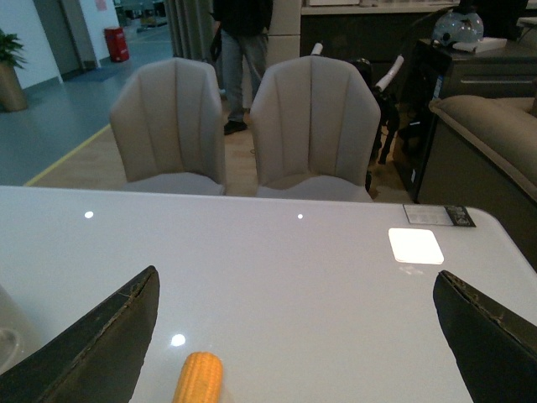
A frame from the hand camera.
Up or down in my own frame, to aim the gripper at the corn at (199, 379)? You'd move down.
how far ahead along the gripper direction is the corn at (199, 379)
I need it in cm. About 14.8 centimeters along the axis.
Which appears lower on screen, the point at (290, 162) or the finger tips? In the photo, the finger tips appear lower than the point at (290, 162).
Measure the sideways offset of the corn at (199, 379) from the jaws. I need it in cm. I'd say 8.6 centimeters to the left.
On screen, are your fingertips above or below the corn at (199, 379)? In the frame, the fingertips are above the corn at (199, 379).
